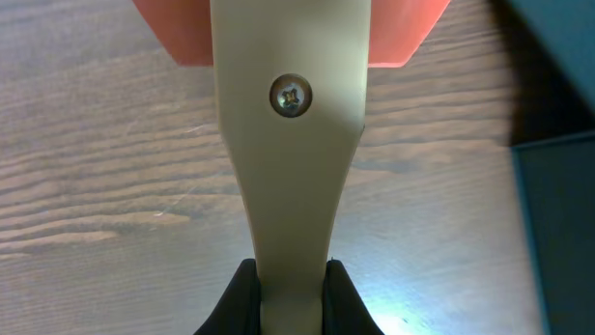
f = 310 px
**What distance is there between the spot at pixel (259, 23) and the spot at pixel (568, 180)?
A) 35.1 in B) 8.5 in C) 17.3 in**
B

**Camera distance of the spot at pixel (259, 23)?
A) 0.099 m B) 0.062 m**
B

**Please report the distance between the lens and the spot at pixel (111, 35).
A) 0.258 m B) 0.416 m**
A

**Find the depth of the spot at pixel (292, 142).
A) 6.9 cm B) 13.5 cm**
A

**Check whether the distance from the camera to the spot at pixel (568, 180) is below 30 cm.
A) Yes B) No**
A

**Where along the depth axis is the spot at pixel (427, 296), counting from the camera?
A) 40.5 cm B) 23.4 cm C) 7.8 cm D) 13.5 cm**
B

